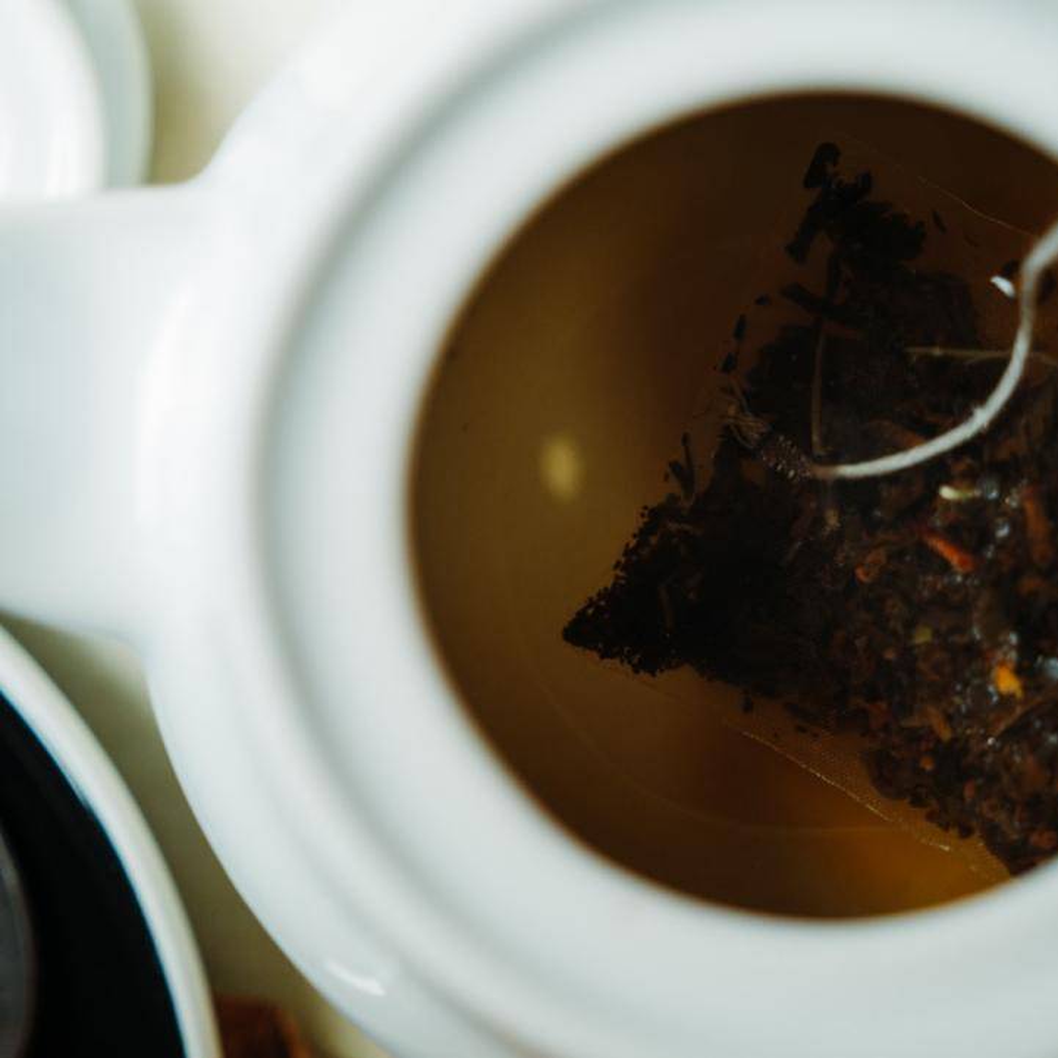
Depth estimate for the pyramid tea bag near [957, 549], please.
About 16.0 centimetres.
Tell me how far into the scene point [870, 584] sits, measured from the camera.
About 16.4 centimetres.
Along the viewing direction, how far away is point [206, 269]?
About 12.7 centimetres.
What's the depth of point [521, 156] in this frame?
About 12.2 centimetres.
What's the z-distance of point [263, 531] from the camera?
About 12.5 centimetres.
